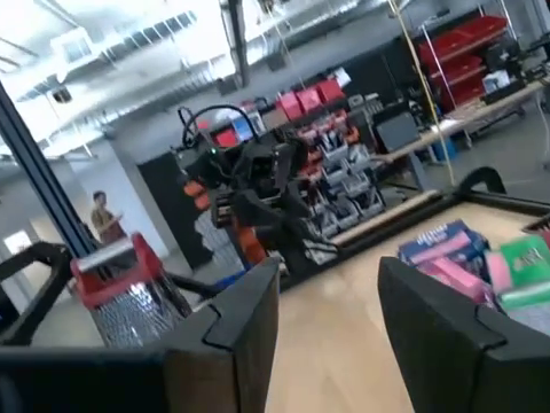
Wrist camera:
[INFO] the wooden table at x=327, y=358 camera distance (millimeters): 441
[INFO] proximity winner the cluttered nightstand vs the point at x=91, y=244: no cluttered nightstand visible
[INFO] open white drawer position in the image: not visible
